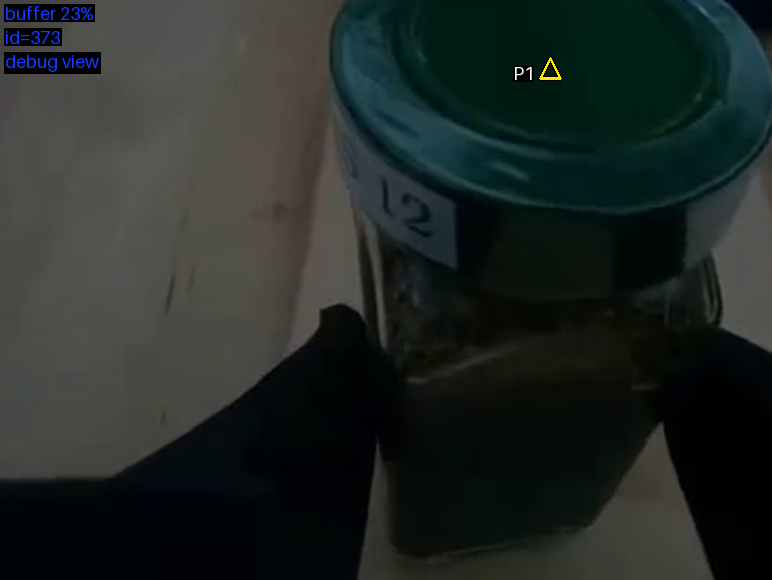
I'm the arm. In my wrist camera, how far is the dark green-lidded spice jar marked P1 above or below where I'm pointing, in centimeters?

Up: 4.5 centimetres

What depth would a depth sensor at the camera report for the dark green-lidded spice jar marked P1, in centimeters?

~7.1 centimetres

